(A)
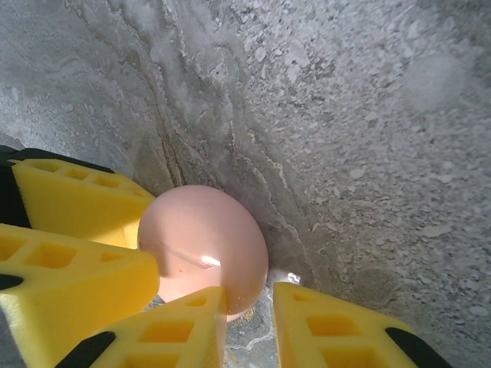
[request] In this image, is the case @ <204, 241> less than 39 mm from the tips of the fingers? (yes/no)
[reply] Yes
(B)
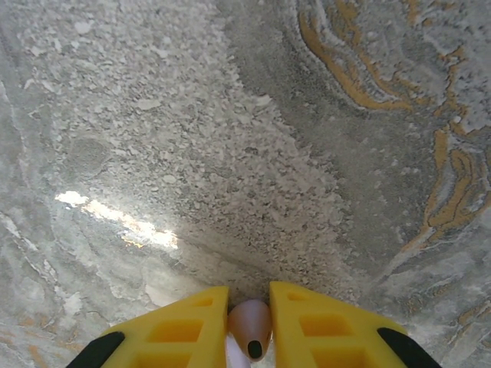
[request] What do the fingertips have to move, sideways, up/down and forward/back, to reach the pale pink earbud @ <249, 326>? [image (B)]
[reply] 0 mm left; 0 mm down; 10 mm back
